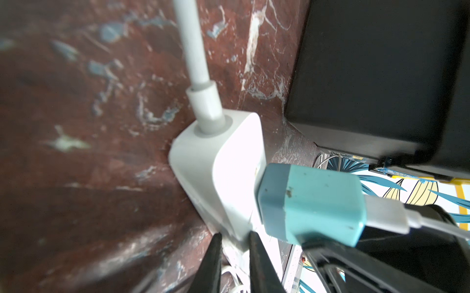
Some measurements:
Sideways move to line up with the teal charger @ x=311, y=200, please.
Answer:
right by 1.4 in
